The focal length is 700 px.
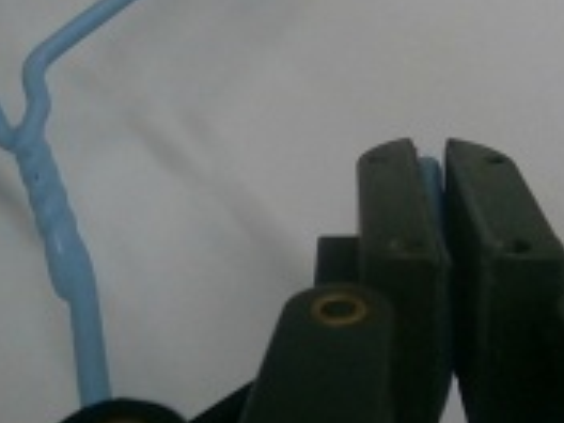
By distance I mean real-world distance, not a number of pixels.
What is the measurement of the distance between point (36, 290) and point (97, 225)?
0.72 inches

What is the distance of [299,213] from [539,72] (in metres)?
0.07

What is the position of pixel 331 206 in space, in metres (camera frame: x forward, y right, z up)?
(0.163, 0.012, 0.001)

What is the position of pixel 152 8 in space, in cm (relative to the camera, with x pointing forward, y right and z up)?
(18.2, -3.3, 5.3)

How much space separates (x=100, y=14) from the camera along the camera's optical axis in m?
0.18

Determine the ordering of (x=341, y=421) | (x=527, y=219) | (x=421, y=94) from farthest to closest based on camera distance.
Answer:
(x=421, y=94) → (x=527, y=219) → (x=341, y=421)

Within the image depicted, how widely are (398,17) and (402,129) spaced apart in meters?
0.03

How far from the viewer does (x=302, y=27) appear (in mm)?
180

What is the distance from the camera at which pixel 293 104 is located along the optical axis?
17.2 cm

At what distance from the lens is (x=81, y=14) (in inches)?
7.12

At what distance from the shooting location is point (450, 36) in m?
0.18

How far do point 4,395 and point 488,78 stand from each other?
13.2 cm

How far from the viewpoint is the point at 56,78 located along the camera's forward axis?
175 millimetres

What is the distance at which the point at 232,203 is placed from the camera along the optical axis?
6.42 inches

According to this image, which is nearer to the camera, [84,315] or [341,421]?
[341,421]

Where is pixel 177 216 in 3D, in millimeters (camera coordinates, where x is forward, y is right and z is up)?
(162, -23, -1)

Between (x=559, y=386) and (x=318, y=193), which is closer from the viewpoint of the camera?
(x=559, y=386)

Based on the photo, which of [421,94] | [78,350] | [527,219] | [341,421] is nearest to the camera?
[341,421]

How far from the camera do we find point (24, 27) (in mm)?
179

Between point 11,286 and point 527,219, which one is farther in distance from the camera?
point 11,286

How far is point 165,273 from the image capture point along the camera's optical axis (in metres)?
0.16

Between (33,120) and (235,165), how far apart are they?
4.8 cm
